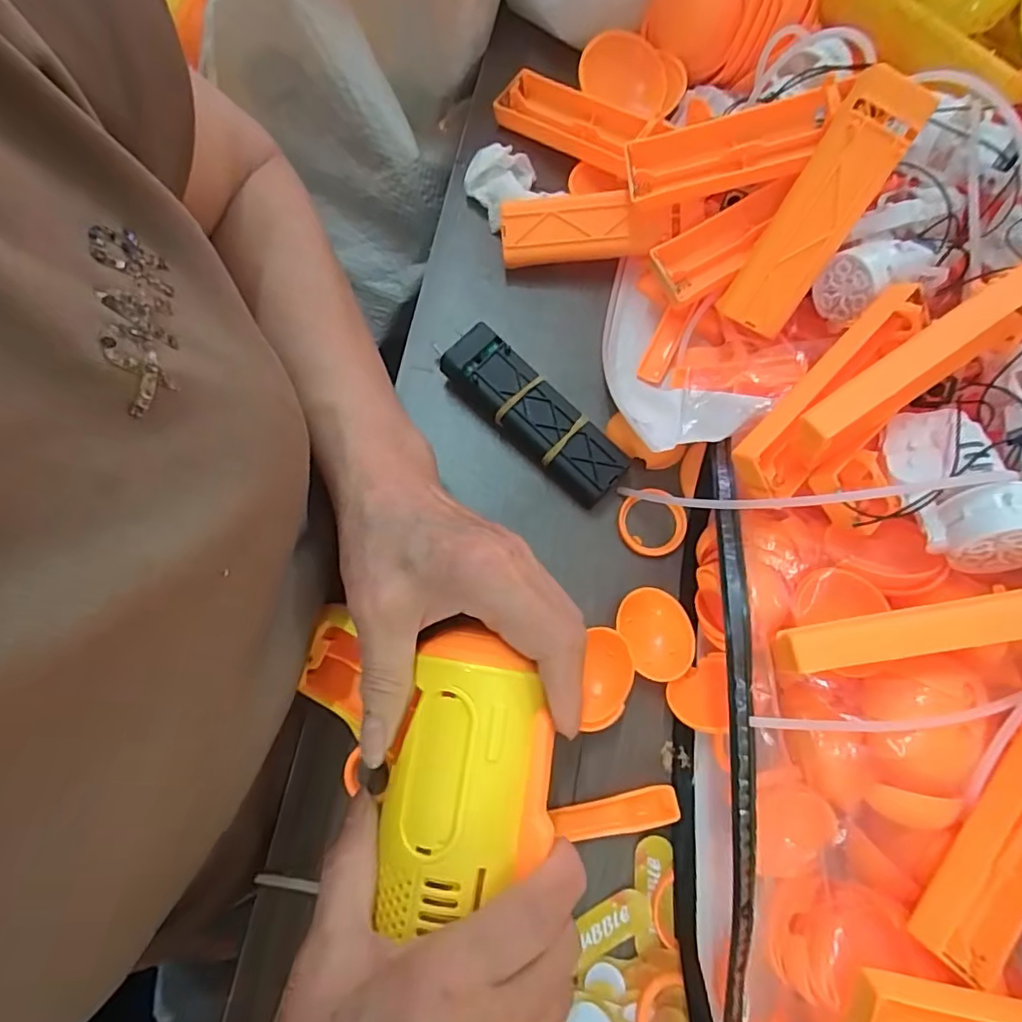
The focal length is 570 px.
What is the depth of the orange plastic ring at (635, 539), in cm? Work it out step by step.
Opposite edges: (616, 523), (687, 523)
Physical span ~ 3.7 cm
Apparent span = 687 - 616 = 71 px
Distance from the camera = focal length * physical span / apparent span = 570 * 3.7 / 71 = 29.7 cm
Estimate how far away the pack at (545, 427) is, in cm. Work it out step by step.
Opposite edges: (455, 343), (611, 489)
Physical span ~ 11.2 cm
Apparent span = sqrt((611 - 455)**2 + (489 - 343)**2) = 214 px
Distance from the camera = focal length * physical span / apparent span = 570 * 11.2 / 214 = 29.8 cm
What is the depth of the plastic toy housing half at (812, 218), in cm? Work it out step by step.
Opposite edges: (905, 77), (743, 326)
Physical span ~ 13.8 cm
Apparent span = sqrt((905 - 743)**2 + (326 - 77)**2) = 297 px
Distance from the camera = focal length * physical span / apparent span = 570 * 13.8 / 297 = 26.5 cm
